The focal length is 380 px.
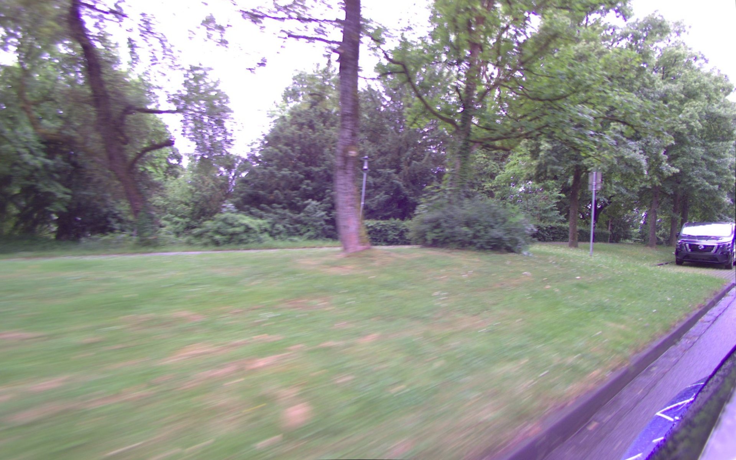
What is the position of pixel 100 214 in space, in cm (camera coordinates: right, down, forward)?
(-1493, -62, 2162)

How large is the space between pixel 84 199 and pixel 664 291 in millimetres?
27518

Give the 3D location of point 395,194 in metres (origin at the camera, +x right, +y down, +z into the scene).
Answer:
(1.64, -1.53, 19.52)

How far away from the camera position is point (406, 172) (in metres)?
20.0

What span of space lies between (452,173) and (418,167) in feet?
26.7

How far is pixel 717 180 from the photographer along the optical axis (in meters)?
20.3

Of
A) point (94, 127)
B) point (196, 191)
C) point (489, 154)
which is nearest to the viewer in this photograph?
point (94, 127)

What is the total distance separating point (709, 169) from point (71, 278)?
89.1 feet

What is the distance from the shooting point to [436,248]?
9.77 m

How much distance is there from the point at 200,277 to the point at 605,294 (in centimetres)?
683

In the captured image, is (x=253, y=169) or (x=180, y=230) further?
(x=180, y=230)

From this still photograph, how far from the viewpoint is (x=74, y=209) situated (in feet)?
71.3

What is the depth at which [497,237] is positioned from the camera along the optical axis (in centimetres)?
963

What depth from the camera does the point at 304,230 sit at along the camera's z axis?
61.9ft

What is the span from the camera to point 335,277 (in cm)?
626

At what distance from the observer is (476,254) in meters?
9.00

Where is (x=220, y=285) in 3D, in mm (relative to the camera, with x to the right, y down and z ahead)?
(-2060, 839, 5511)

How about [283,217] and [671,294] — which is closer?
[671,294]

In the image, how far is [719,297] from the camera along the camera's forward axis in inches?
311

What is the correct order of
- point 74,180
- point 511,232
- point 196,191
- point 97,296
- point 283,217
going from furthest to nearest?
point 196,191, point 74,180, point 283,217, point 511,232, point 97,296

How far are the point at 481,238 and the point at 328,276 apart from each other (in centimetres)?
487

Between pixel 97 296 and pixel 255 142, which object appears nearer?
pixel 97 296

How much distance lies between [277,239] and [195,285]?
12.0 m
